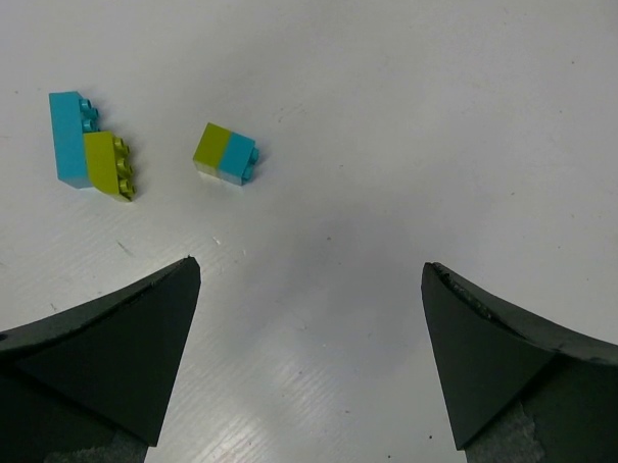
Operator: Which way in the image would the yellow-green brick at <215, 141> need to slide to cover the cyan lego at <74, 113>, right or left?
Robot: left
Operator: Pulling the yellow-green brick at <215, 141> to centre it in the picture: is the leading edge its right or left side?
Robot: right
